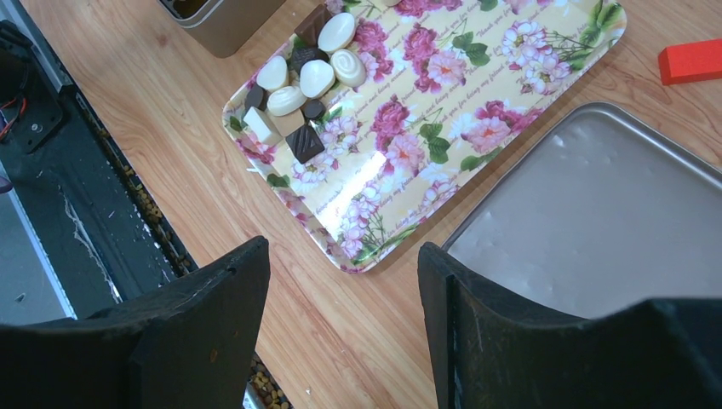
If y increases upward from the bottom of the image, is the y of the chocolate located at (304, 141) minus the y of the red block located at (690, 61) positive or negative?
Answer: negative
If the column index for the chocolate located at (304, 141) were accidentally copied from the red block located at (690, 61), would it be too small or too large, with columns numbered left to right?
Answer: too large
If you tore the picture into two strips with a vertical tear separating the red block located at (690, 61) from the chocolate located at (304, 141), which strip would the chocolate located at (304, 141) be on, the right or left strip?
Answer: left
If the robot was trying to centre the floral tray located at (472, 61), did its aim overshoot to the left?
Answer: yes
